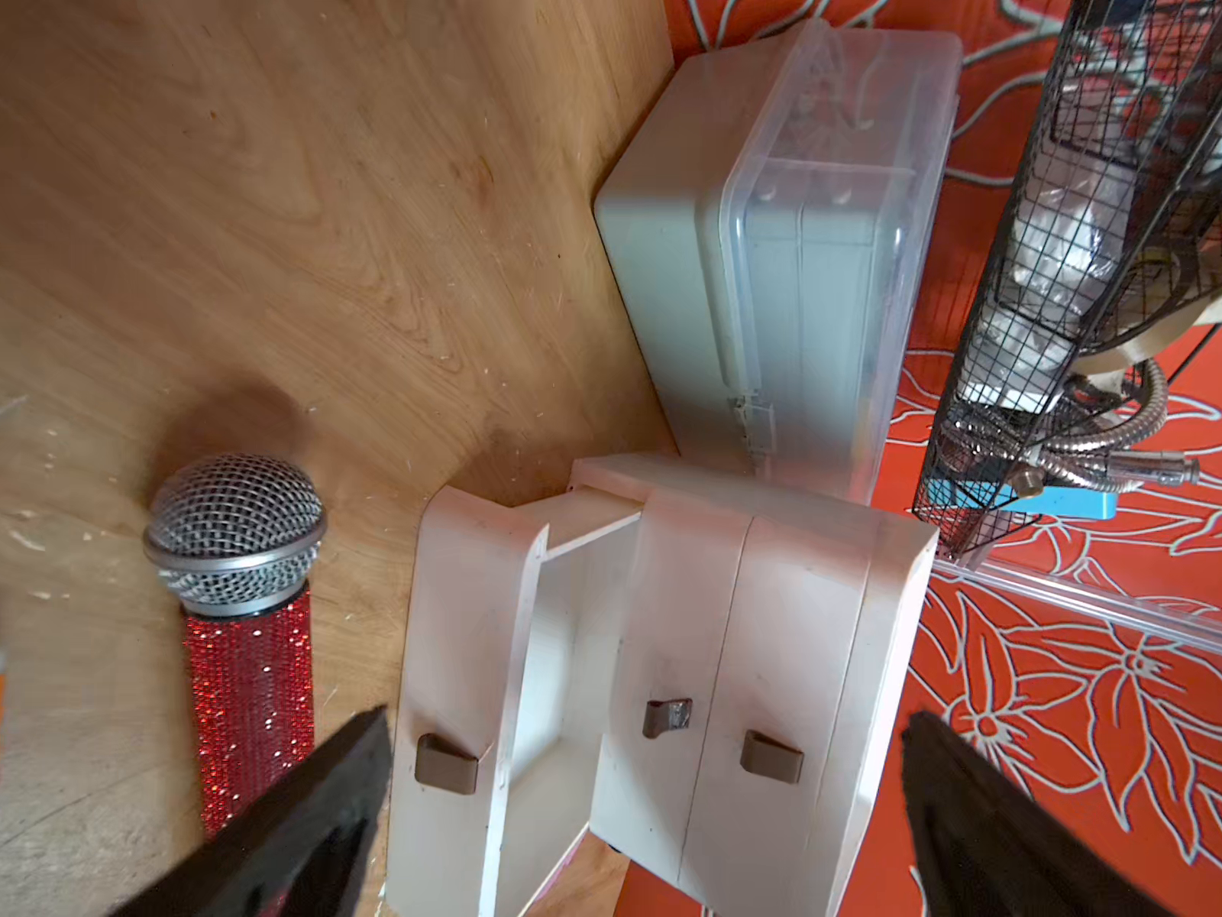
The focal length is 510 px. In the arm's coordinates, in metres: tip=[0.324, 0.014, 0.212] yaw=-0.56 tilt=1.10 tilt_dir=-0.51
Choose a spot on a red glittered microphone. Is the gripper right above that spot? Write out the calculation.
Red glittered microphone: pixel (231, 542)
Spot straight below the gripper: (160, 505)
Error right in the picture ~ 0.009 m
Error up in the picture ~ -0.014 m
Picture right, in the arm's axes = (cos(yaw), sin(yaw)) = (cos(-0.56), sin(-0.56)) = (0.847, -0.531)
Picture up, in the arm's axes = (-sin(yaw), cos(yaw)) = (0.531, 0.847)
Move = error right * picture right + error up * picture up = 0.009 * (0.847, -0.531) + (-0.014) * (0.531, 0.847) = (0.000, -0.017) m
Target = tip + move = (0.324, 0.014) + (0.000, -0.017) = (0.324, -0.003) m
Length of the move = sqrt(0.000**2 + (-0.017)**2) = 0.017 m
Lined up (within 0.02 m)? 0.017 < 0.02, so yes
